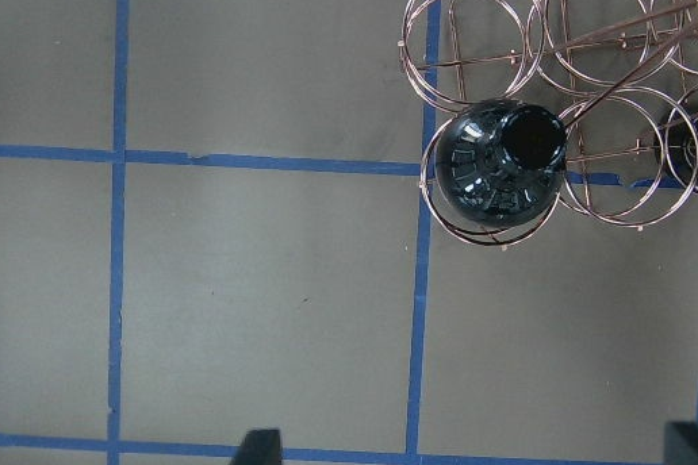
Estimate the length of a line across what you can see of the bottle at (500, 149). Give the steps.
True span ~ 6.8 cm
Opposite edges: (500, 100), (500, 226)
Apparent span = 226 - 100 = 126 px
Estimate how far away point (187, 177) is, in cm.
49.5
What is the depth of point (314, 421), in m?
0.51
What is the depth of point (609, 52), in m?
0.49
